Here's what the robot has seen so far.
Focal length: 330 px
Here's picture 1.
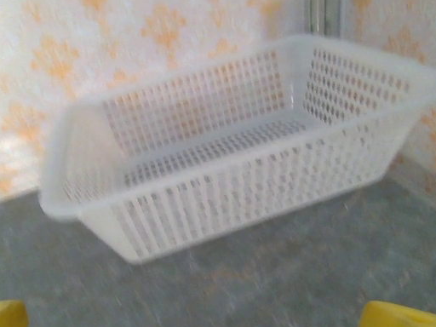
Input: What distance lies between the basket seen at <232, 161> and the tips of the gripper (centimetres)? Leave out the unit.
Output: 15.9
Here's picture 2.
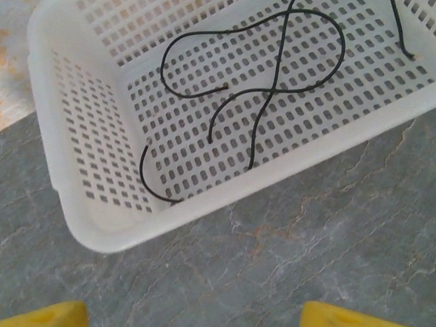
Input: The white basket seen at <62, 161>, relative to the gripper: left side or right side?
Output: left
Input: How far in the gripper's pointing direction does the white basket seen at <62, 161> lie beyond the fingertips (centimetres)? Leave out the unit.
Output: 15.9
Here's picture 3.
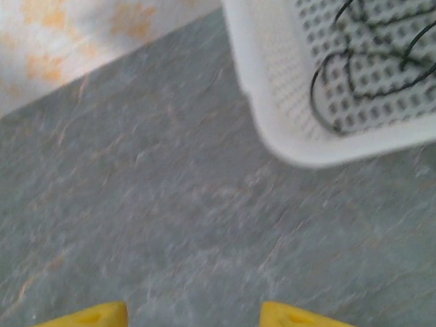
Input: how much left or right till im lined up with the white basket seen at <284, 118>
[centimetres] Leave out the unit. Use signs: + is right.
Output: +5.5
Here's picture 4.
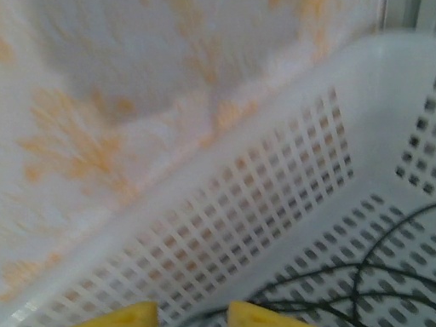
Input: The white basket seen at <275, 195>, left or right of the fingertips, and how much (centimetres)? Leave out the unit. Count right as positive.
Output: +5.7
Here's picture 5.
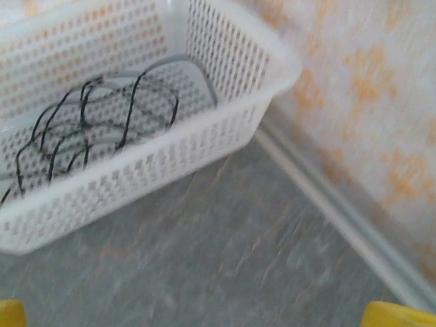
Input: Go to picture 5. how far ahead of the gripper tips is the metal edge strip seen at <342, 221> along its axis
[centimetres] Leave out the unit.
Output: 20.0
